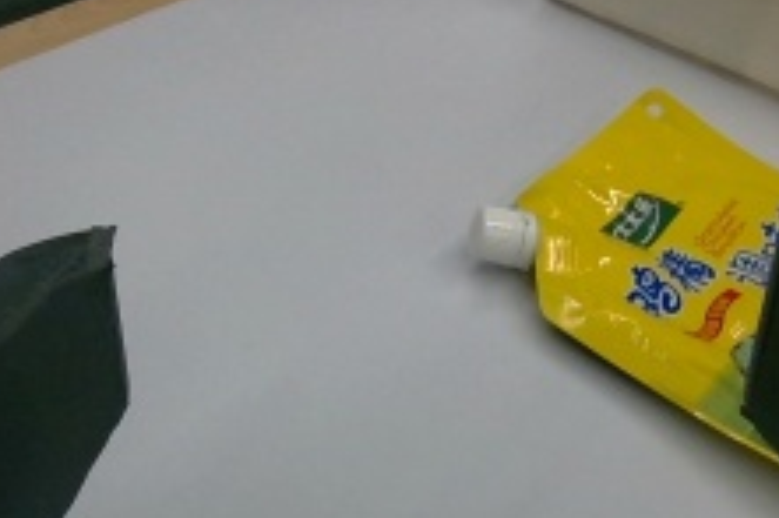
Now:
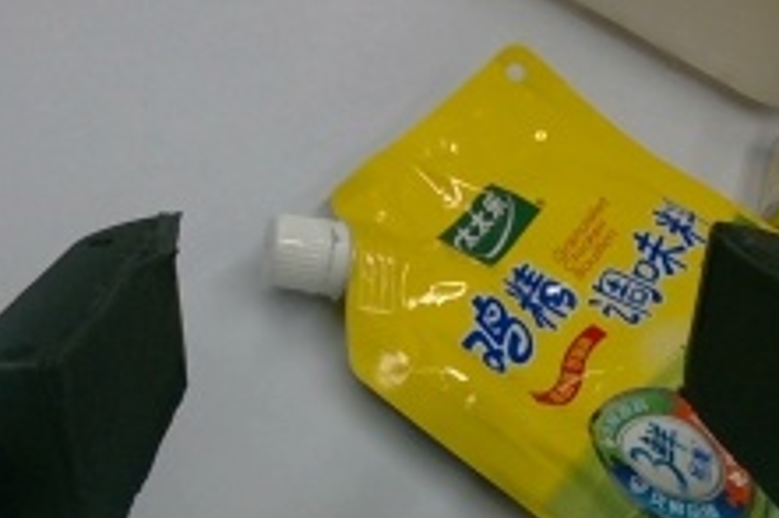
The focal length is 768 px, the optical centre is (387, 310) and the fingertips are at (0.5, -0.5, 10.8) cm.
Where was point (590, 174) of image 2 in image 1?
[721, 183]
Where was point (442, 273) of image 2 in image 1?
[606, 252]
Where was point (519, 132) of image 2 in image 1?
[661, 154]
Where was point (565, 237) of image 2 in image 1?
[703, 228]
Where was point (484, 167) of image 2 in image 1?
[634, 180]
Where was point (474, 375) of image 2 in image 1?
[636, 318]
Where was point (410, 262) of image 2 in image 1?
[580, 246]
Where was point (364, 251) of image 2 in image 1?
[546, 237]
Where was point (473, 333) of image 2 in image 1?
[633, 292]
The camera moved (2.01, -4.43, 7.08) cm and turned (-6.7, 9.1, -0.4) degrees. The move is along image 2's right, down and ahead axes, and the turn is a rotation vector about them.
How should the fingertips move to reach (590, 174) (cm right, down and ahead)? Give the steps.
Same point in image 1: (721, 183)
Lens distortion: small
Corrected for the turn = (721, 183) rotated by (6.7, -9.1, 0.4) degrees = (592, 100)
Shift in y = 100 − 174 = -74 px
Pixels from centre = 100 − 310 = -210 px
Depth = (focal length × move down − pixels from centre × move ahead) ÷ shift = (768 × (-4.43) − (-210) × 7.08) ÷ (-74) = (-3402.24 − (-1486.8)) ÷ (-74) = -1915.44 ÷ (-74) = 25.9 cm
Right of the camera = (x − centre x) × depth ÷ focal length = (590 − 387) × 25.9 ÷ 768 = 6.8 cm
Down from the camera = (y − centre y) × depth ÷ focal length = (174 − 310) × 25.9 ÷ 768 = -4.6 cm
From the fingertips = (right, down, depth) − fingertips = (6.8, -4.6, 25.9) − (0.5, -0.5, 10.8) = (6.3, -4.1, 15.1) cm
Would closing now pinch that exact spot? no
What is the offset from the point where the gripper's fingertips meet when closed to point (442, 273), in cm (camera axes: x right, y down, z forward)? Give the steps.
Same point in image 1: (606, 252)
Lens distortion: small
Corrected for the turn = (606, 252) rotated by (6.7, -9.1, 0.4) degrees = (482, 165)
Shift in y = 165 − 273 = -108 px
Pixels from centre = 165 − 310 = -145 px
Depth = (focal length × move down − pixels from centre × move ahead) ÷ shift = (768 × (-4.43) − (-145) × 7.08) ÷ (-108) = (-3402.24 − (-1026.6)) ÷ (-108) = -2375.64 ÷ (-108) = 22.0 cm
Right of the camera = (x − centre x) × depth ÷ focal length = (442 − 387) × 22.0 ÷ 768 = 1.6 cm
Down from the camera = (y − centre y) × depth ÷ focal length = (273 − 310) × 22.0 ÷ 768 = -1.1 cm
From the fingertips = (right, down, depth) − fingertips = (1.6, -1.1, 22.0) − (0.5, -0.5, 10.8) = (1.1, -0.6, 11.2) cm
Would closing now pinch that exact spot? no
